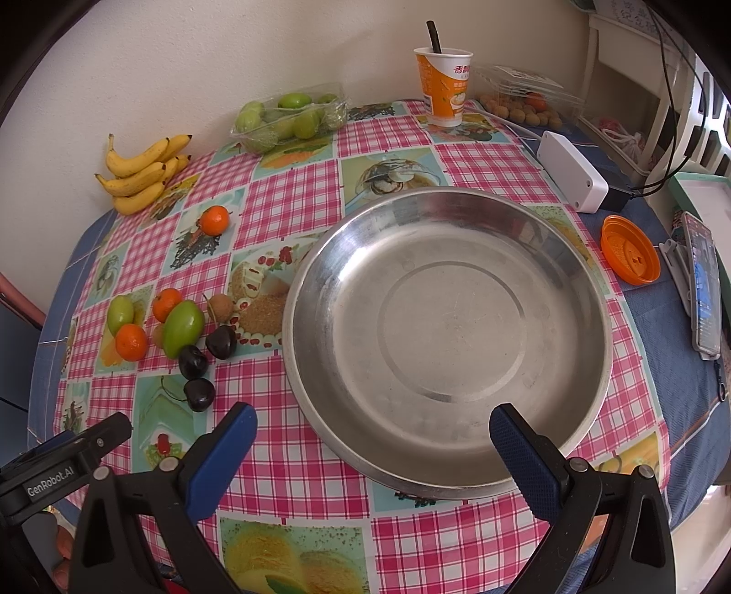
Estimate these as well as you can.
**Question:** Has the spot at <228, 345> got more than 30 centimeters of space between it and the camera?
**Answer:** No.

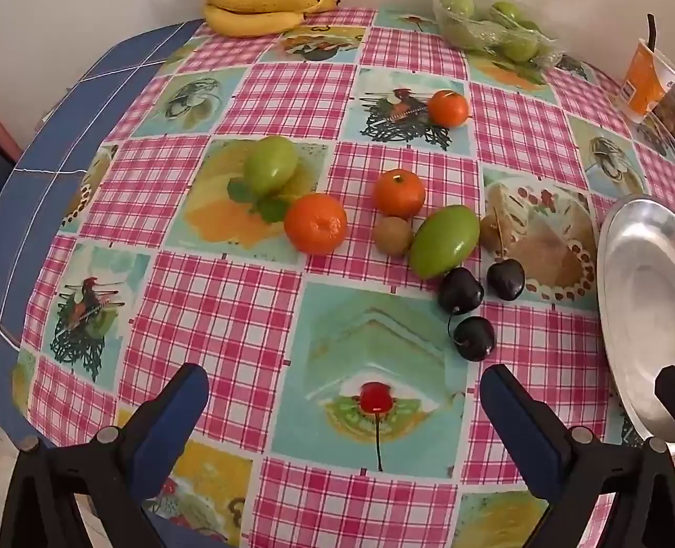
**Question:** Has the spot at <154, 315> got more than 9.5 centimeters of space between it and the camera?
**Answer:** Yes.

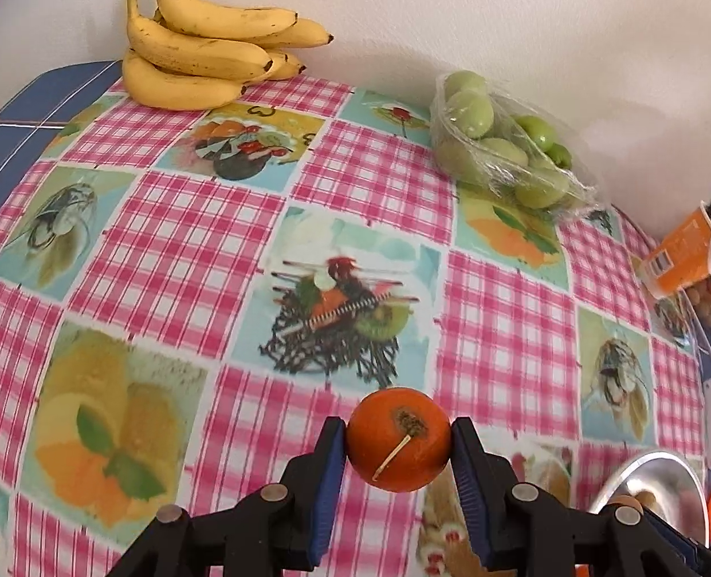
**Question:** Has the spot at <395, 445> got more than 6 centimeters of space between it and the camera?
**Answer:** Yes.

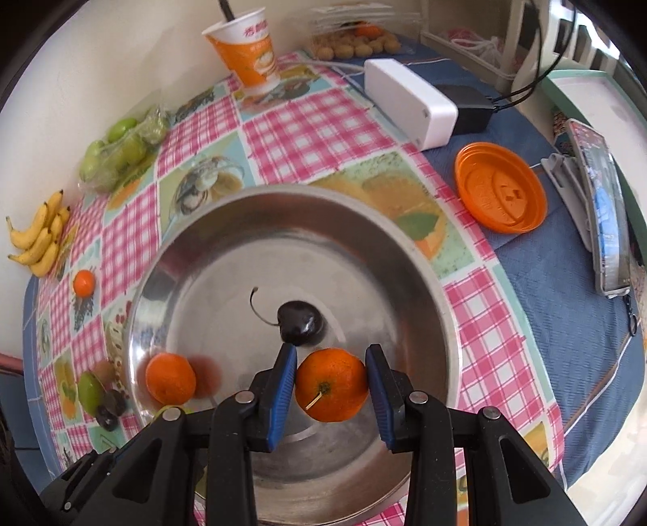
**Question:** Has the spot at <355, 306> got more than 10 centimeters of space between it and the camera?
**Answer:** Yes.

